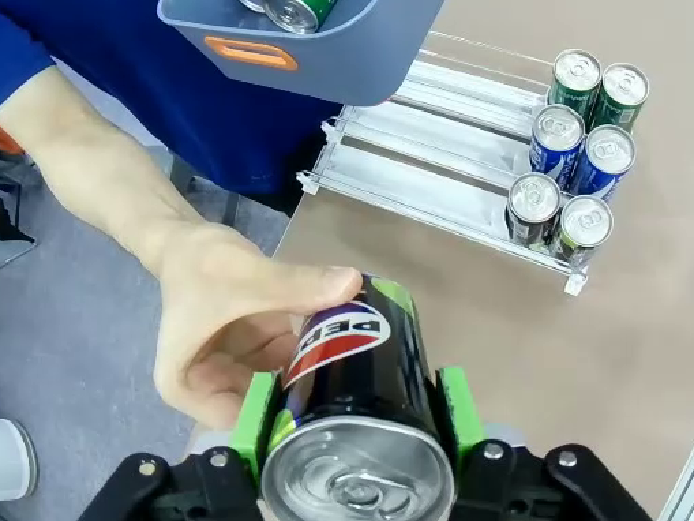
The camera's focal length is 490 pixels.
The black Pepsi can at (347, 389) sits 135 millimetres from the camera.
As the crow flies, the spot at (7, 259) to the black Pepsi can at (347, 389) is 2599 millimetres.
Of the spot at (154, 77) and the spot at (517, 149), the more distant from the viewpoint is the spot at (517, 149).
The spot at (63, 381) and the spot at (374, 473) are 2132 millimetres apart.
Going straight from the spot at (633, 298) to the spot at (517, 149) covers 235 millimetres.
